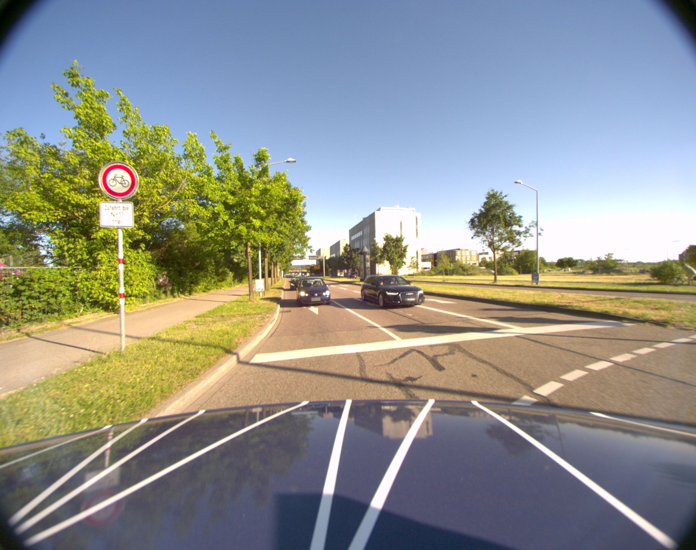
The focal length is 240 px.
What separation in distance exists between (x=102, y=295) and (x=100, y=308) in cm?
58

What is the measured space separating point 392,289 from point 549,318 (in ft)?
18.9

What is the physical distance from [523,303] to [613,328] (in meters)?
3.79

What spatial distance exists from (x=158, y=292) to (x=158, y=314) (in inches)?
148

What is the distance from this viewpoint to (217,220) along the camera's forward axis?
1345 centimetres

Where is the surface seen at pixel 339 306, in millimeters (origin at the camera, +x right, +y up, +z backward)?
(-505, -1479, -12452)

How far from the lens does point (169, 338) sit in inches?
248

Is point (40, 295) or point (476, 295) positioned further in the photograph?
point (476, 295)

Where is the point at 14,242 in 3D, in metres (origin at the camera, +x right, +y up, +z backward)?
(-10.20, 1.06, -7.44)

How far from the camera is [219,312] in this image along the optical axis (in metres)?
10.4

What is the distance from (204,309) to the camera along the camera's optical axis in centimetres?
1190

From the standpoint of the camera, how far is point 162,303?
13.1m

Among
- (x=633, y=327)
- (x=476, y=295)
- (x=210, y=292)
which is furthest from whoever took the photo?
(x=210, y=292)

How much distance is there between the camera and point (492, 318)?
8.12m

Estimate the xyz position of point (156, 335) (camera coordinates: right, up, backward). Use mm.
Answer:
(-5373, -1612, -6795)

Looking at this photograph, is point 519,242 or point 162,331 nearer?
point 162,331

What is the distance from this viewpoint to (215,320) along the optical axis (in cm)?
897

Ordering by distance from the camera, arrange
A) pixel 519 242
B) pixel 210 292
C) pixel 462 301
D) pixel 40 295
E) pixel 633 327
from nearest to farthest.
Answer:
1. pixel 633 327
2. pixel 40 295
3. pixel 462 301
4. pixel 210 292
5. pixel 519 242

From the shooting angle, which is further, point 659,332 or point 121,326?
point 121,326

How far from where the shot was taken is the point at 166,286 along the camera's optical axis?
14.9m

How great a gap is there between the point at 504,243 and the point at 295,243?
28708 millimetres

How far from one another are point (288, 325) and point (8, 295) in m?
8.34

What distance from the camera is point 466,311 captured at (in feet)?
31.5
